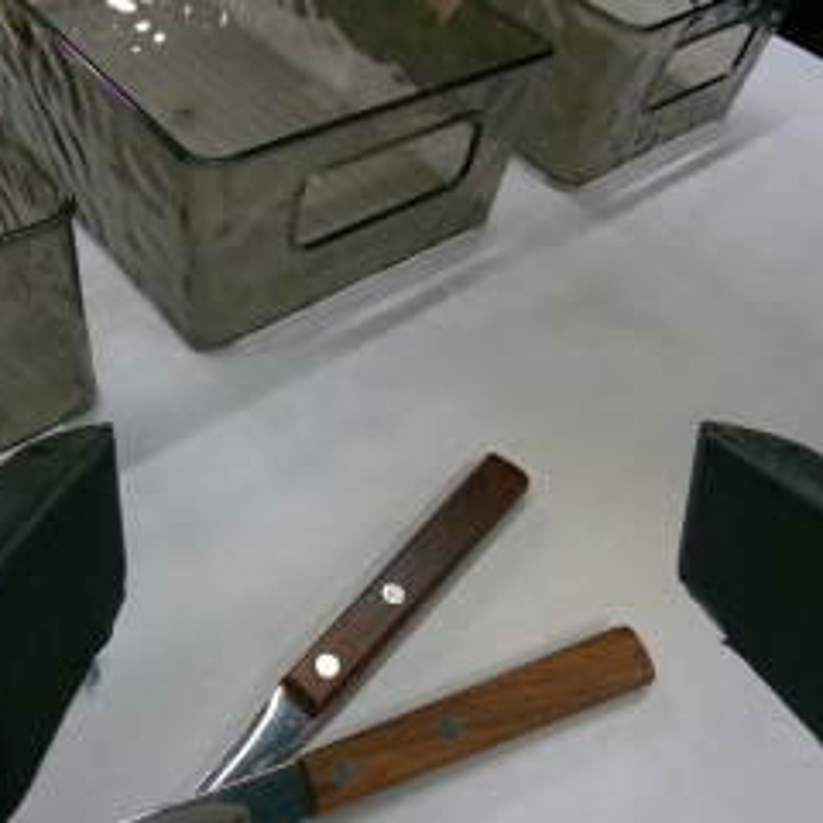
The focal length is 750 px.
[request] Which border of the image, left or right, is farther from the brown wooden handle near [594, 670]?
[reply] left
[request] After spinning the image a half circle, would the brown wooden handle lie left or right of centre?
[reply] left
